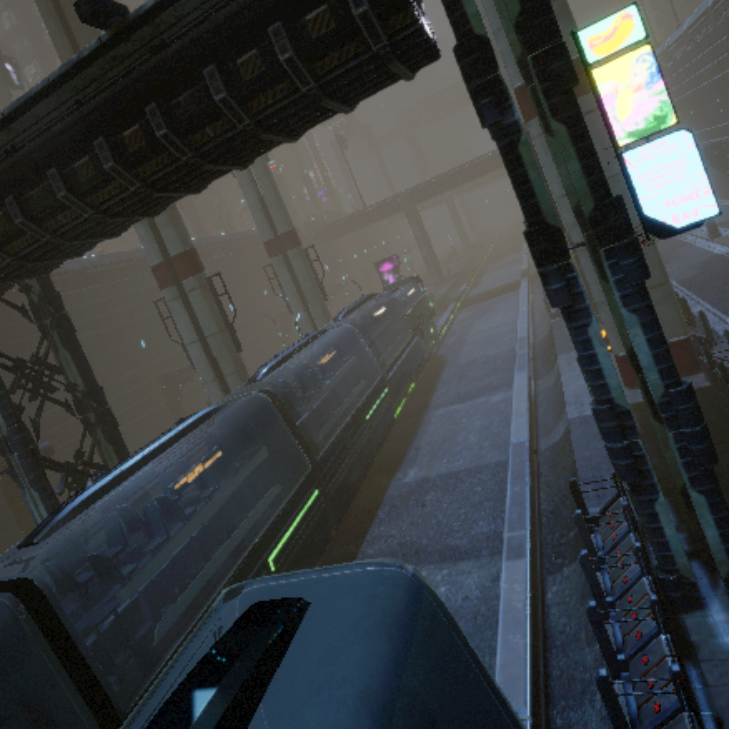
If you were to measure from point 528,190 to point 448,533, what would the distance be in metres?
11.1

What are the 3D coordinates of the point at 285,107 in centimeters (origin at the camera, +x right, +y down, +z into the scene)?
(-140, -454, 886)

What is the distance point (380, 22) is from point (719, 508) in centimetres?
908

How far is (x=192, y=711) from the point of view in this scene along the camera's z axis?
3.39 meters

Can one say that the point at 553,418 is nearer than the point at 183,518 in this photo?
No

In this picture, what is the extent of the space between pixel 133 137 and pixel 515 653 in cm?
1166

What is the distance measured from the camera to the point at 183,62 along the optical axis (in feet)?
27.0

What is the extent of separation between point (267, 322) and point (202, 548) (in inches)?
1506

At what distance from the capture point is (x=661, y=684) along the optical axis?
25.7 ft

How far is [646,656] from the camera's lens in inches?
329

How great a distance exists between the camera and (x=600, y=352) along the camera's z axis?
8.47 m

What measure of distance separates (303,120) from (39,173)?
18.0 ft

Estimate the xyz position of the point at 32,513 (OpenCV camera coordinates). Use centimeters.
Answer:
(-847, 373, 1357)

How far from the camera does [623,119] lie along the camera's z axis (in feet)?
24.4

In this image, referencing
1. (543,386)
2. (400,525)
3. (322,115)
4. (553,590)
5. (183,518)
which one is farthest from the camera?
(543,386)

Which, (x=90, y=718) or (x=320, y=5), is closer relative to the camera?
(x=320, y=5)

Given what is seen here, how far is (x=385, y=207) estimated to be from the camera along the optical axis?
62751 mm

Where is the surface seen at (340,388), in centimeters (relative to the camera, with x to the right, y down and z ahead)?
(-115, 98, 2418)

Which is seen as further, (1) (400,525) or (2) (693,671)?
(1) (400,525)

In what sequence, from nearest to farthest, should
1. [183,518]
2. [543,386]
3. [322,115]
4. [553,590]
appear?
1. [322,115]
2. [183,518]
3. [553,590]
4. [543,386]

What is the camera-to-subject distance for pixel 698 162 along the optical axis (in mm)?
7382

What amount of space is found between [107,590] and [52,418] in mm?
20626

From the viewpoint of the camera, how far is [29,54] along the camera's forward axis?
5126cm
